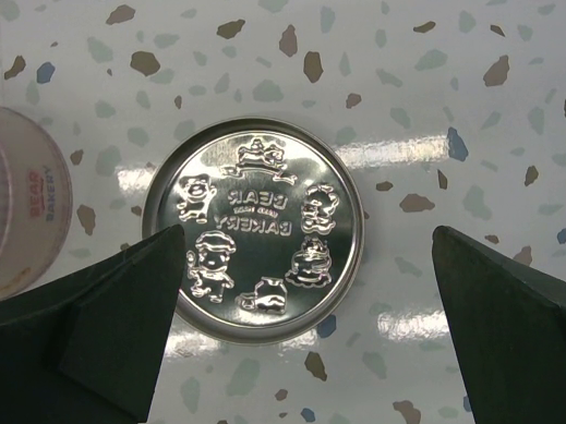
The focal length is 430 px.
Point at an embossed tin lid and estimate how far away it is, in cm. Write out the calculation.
Pixel: (263, 200)
Edges: (211, 127), (302, 331)
Span in pixels = √((302 - 211)² + (331 - 127)²) = 223 px
True span ≈ 14.0 cm
Depth = focal length × true span / span in pixels = 430 × 14.0 / 223 = 27.0 cm
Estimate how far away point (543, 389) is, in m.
0.079
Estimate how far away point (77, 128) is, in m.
0.286
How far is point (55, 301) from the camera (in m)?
0.081
